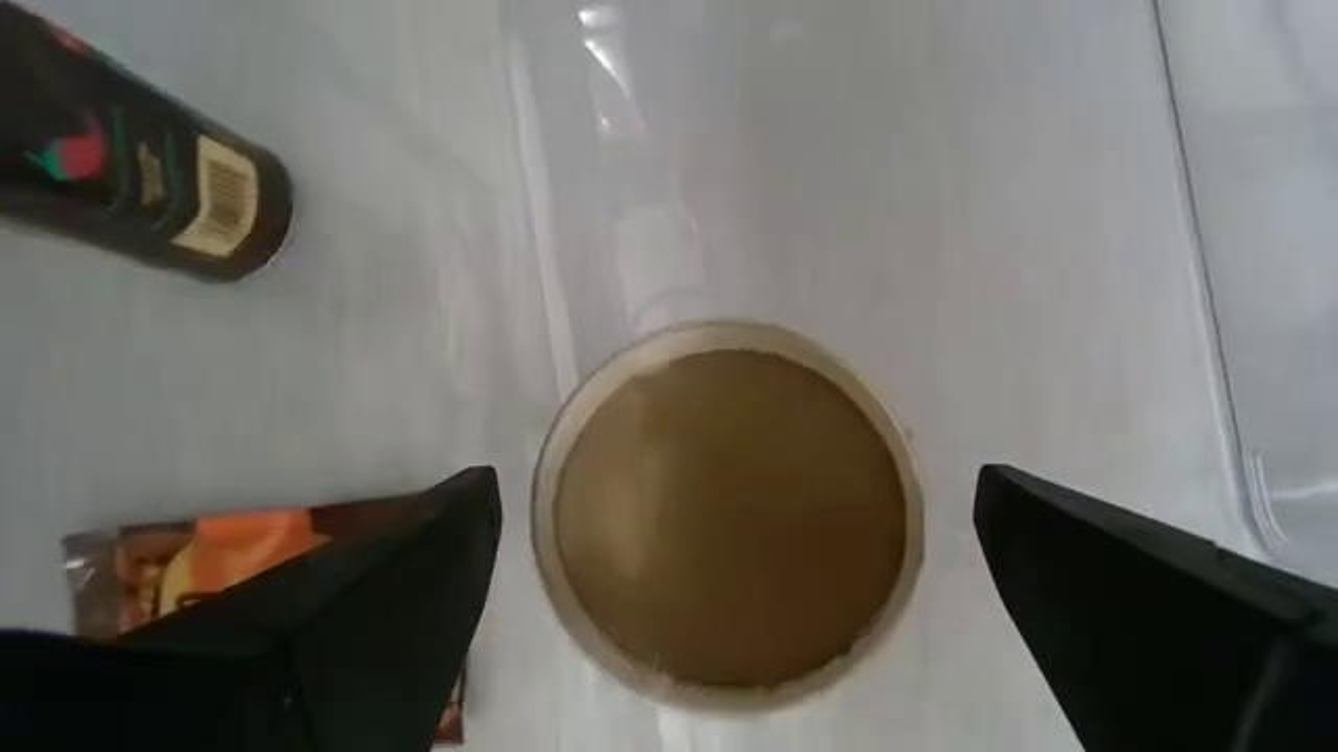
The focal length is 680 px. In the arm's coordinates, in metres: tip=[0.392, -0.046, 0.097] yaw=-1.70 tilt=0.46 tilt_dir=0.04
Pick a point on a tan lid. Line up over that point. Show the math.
Tan lid: pixel (728, 512)
Spot straight below the gripper: (749, 493)
Gap right in the image: about -0.004 m
Gap up in the image: about -0.003 m
Image right, in the arm's axes = (cos(yaw), sin(yaw)) = (cos(-1.70), sin(-1.70)) = (-0.129, -0.992)
Image up, in the arm's axes = (-sin(yaw), cos(yaw)) = (0.992, -0.129)
Move = gap right * image right + gap up * image up = -0.004 * (-0.129, -0.992) + (-0.003) * (0.992, -0.129) = (-0.002, 0.004) m
Goal = tip + move = (0.392, -0.046) + (-0.002, 0.004) = (0.390, -0.042) m
Distance to move = sqrt((-0.002)^2 + 0.004^2) = 0.004 m
Already lined up (within 0.02 m)? 0.004 < 0.02, so yes
